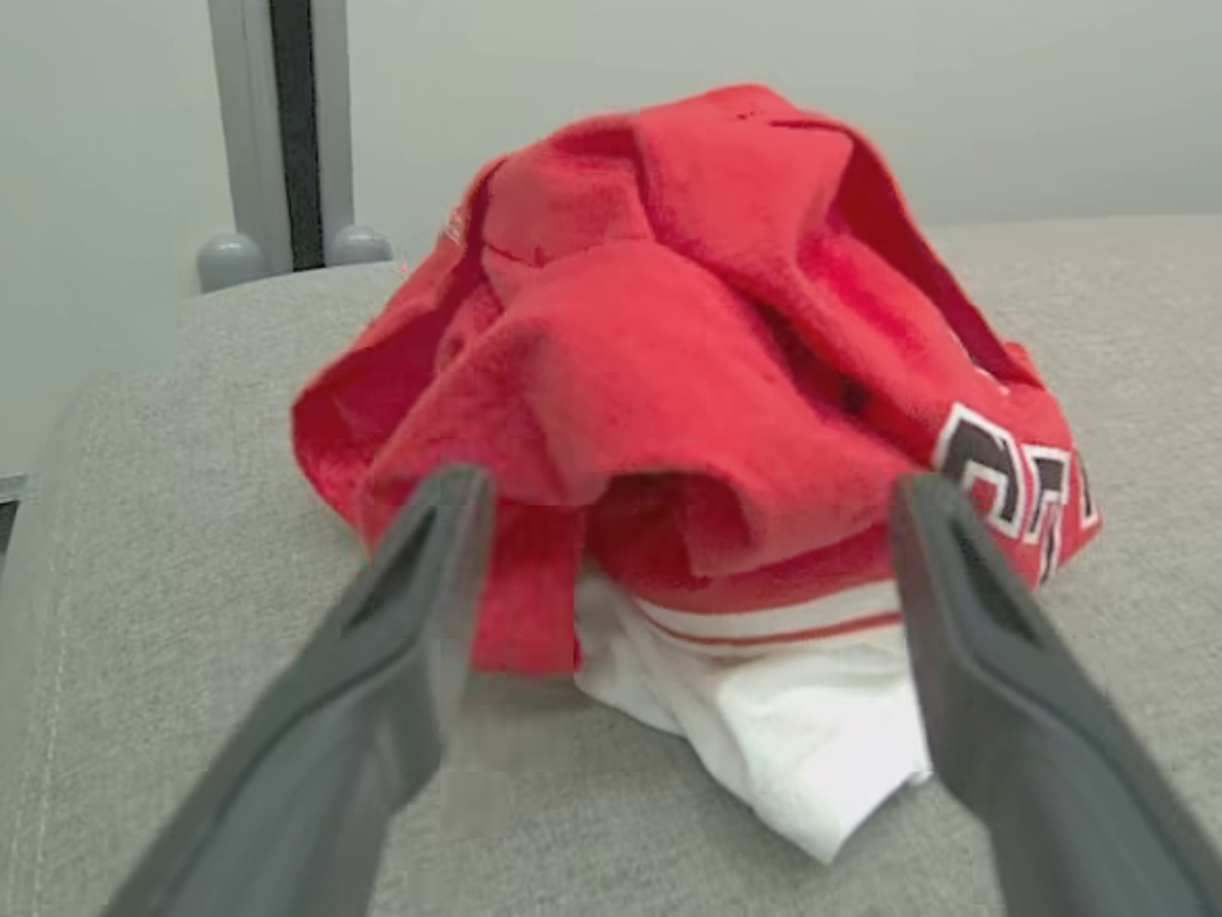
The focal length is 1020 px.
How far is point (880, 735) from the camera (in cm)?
19.6
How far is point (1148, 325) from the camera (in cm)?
41.0
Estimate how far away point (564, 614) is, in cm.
20.5
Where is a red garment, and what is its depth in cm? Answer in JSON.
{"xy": [682, 337], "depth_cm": 16.0}
